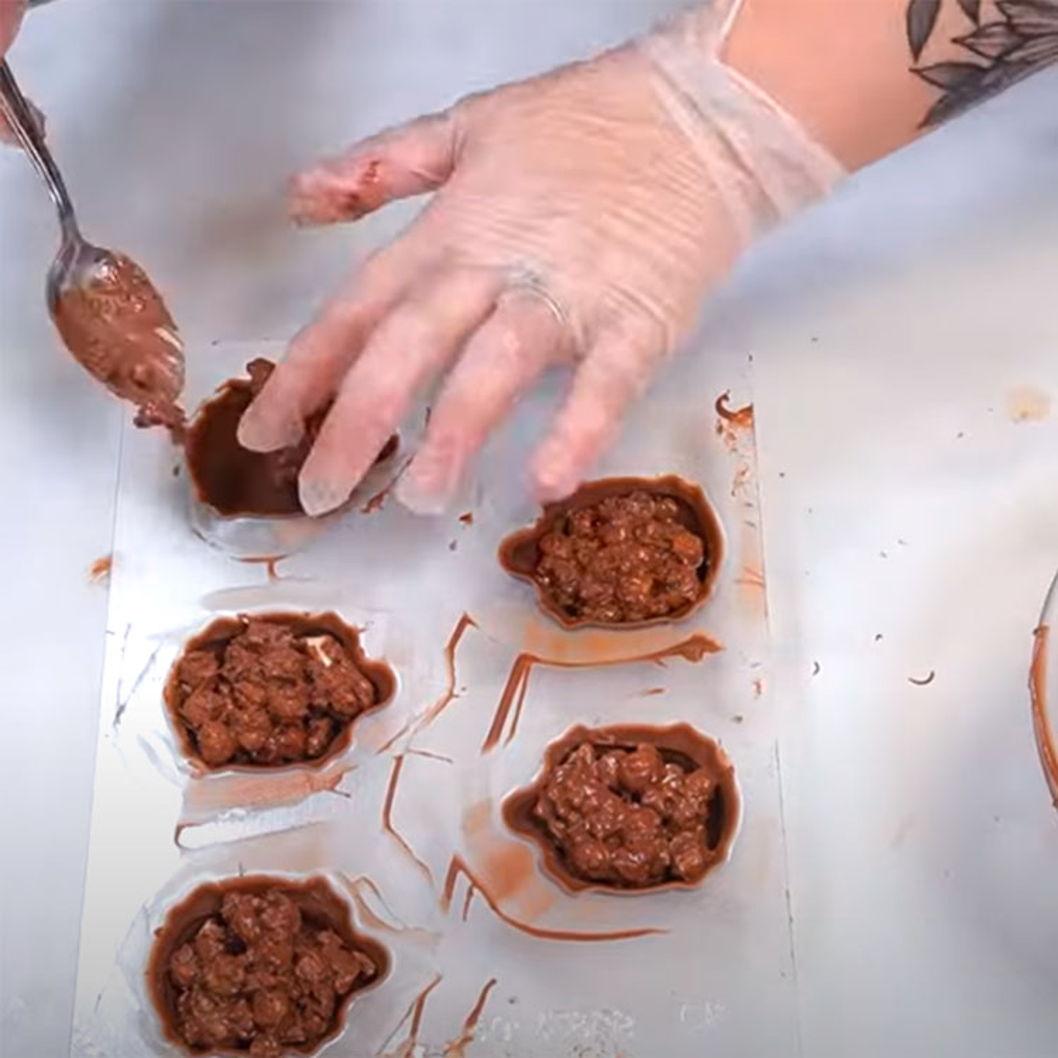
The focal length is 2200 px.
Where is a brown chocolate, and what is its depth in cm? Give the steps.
Location: (631, 809)
Edges: (504, 817), (738, 800)
Apparent size = √((738 − 504)² + (817 − 800)²) = 235 px
Actual size ≈ 8.0 cm
Depth = focal length × actual size / apparent size = 2200 × 8.0 / 235 = 74.9 cm
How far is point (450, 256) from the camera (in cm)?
72.9
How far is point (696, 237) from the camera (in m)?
0.74
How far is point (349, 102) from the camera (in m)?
0.90
